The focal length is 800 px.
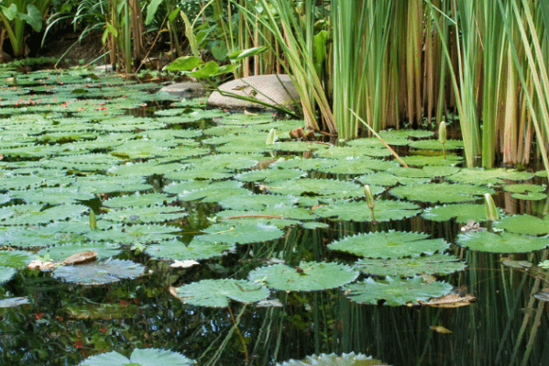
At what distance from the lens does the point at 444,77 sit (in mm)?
2697

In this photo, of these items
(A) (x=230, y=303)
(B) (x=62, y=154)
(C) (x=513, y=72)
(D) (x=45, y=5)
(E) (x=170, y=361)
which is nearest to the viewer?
(E) (x=170, y=361)

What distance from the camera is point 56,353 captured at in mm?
1110

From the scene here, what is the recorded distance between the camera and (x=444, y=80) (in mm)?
2734

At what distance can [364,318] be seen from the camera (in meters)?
1.20

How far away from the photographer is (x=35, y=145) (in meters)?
2.65

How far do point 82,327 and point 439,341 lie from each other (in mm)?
519

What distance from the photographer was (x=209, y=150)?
2.53m

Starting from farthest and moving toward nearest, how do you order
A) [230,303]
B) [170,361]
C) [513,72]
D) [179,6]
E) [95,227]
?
1. [179,6]
2. [513,72]
3. [95,227]
4. [230,303]
5. [170,361]

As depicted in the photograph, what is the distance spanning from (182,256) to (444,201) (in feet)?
2.20

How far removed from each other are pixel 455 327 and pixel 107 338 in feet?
1.64

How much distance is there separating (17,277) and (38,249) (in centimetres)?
15

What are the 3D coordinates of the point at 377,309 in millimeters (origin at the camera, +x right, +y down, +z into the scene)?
(157, 193, 1235)

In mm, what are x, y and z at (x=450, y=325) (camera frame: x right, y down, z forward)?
(254, 205, 1170)

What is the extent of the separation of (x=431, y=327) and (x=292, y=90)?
2423 millimetres

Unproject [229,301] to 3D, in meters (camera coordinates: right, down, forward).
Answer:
(-0.07, 0.19, 1.29)

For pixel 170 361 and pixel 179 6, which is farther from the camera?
pixel 179 6

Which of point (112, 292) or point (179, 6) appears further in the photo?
point (179, 6)

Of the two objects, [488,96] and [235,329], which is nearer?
[235,329]

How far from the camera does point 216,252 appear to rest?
1.50 meters

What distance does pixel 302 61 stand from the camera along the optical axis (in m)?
3.05

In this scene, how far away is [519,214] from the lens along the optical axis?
173 cm

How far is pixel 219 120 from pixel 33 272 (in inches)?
72.3
